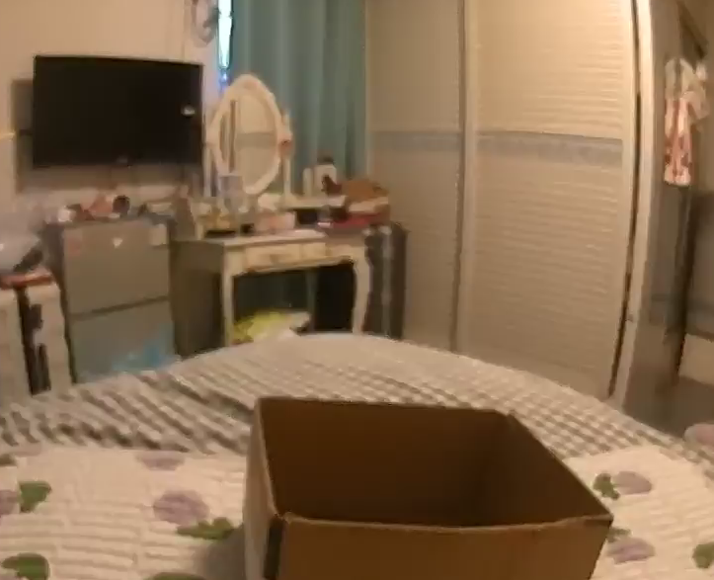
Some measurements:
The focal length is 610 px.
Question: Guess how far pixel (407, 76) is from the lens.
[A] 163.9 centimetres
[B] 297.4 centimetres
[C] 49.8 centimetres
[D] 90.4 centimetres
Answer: [B]

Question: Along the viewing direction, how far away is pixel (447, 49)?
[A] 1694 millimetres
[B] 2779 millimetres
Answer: [B]

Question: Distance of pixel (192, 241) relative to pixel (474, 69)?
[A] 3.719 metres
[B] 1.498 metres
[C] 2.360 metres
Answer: [B]

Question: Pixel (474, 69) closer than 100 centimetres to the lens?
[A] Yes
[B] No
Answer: [B]

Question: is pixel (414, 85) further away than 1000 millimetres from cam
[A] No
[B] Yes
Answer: [B]

